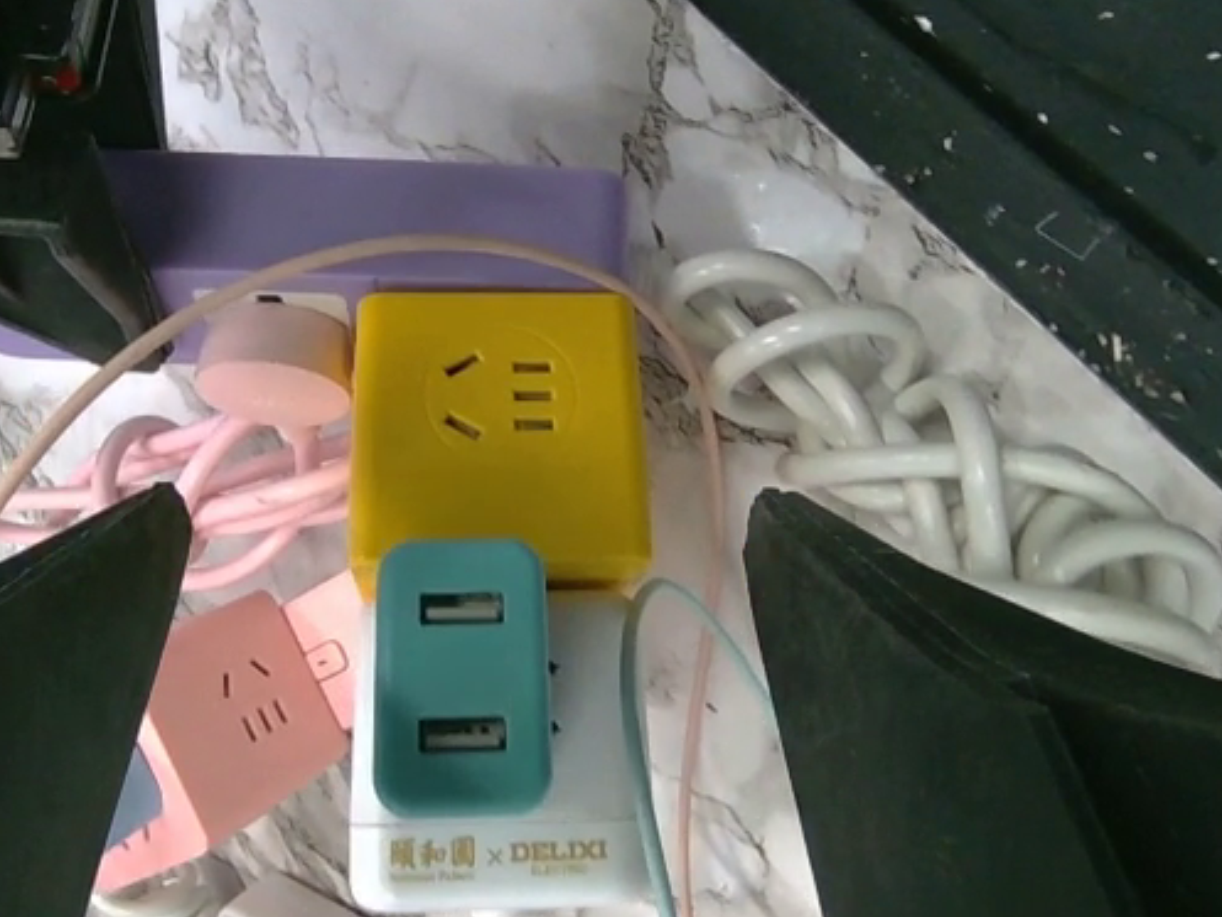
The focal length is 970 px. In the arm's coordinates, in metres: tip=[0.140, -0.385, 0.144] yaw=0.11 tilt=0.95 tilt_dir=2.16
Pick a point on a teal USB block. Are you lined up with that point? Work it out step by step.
Teal USB block: at (463, 724)
Going straight down, the gripper lands at: (604, 480)
Offset right in the picture ~ 0.004 m
Offset up in the picture ~ -0.029 m
Picture right, in the arm's axes = (cos(yaw), sin(yaw)) = (cos(0.11), sin(0.11)) = (0.994, 0.110)
Picture up, in the arm's axes = (-sin(yaw), cos(yaw)) = (-0.110, 0.994)
Move = offset right * picture right + offset up * picture up = 0.004 * (0.994, 0.110) + (-0.029) * (-0.110, 0.994) = (0.007, -0.028) m
New position = tip + move = (0.140, -0.385) + (0.007, -0.028) = (0.147, -0.413) m
Distance to move = sqrt(0.007**2 + (-0.028)**2) = 0.029 m
Lined up (within 0.02 m)? 0.029 >= 0.02, so no
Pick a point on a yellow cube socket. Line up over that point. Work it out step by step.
Yellow cube socket: at (495, 399)
Going straight down, the gripper lands at: (604, 480)
Offset right in the picture ~ -0.023 m
Offset up in the picture ~ 0.016 m
Picture right, in the arm's axes = (cos(yaw), sin(yaw)) = (cos(0.11), sin(0.11)) = (0.994, 0.110)
Picture up, in the arm's axes = (-sin(yaw), cos(yaw)) = (-0.110, 0.994)
Move = offset right * picture right + offset up * picture up = -0.023 * (0.994, 0.110) + 0.016 * (-0.110, 0.994) = (-0.025, 0.013) m
New position = tip + move = (0.140, -0.385) + (-0.025, 0.013) = (0.115, -0.372) m
Distance to move = sqrt((-0.025)**2 + 0.013**2) = 0.028 m
Lined up to begin with (within 0.02 m)? 0.028 >= 0.02, so no
